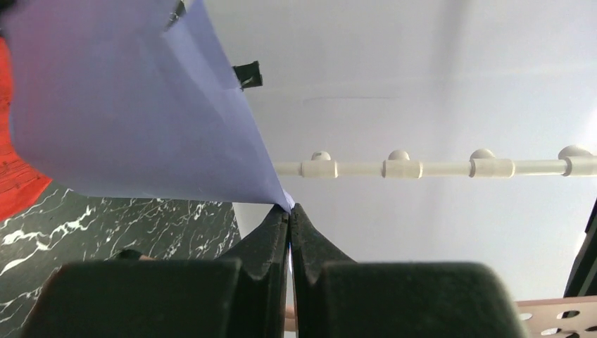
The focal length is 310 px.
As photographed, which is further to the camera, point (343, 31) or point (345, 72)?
point (345, 72)

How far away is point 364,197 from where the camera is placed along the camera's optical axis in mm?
873

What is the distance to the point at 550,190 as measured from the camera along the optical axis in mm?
775

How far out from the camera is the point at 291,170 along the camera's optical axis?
1.899ft

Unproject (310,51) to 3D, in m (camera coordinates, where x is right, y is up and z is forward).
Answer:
(0.041, 0.277, 0.697)

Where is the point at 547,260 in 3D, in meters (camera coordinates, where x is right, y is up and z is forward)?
(0.747, -0.259, 0.883)

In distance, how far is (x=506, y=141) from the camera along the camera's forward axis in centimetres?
73.8

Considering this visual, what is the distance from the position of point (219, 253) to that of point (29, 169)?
0.54 m

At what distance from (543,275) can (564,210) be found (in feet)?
0.81

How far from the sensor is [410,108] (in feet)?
2.40

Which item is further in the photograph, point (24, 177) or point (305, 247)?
point (24, 177)

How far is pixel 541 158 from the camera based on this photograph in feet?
2.44

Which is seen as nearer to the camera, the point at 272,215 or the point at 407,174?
the point at 272,215

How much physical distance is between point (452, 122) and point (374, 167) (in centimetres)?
32.4

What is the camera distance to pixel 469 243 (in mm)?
892

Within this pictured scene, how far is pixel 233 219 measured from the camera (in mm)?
913

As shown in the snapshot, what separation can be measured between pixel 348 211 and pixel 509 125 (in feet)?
1.51
